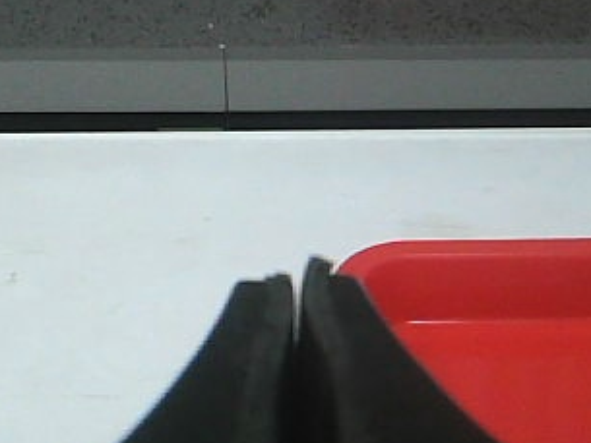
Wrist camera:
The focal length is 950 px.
Operator: please estimate depth for the spot at pixel <24, 93>
A rough figure will do.
Robot: around 25 inches
Operator: How big is the depth gap between the spot at pixel <68, 132> and the spot at pixel <543, 436>? A rough figure will do.
Robot: around 10 inches
Operator: How far away from the viewer does the spot at pixel <570, 91> sit? A rough figure will do.
Robot: around 25 inches
Operator: How far does the spot at pixel <179, 62> sit from the spot at pixel <24, 93>? A rough figure will do.
Robot: around 4 inches
Operator: Give the depth of the spot at pixel <493, 35> relative to the camera. A rough figure will do.
Robot: around 23 inches
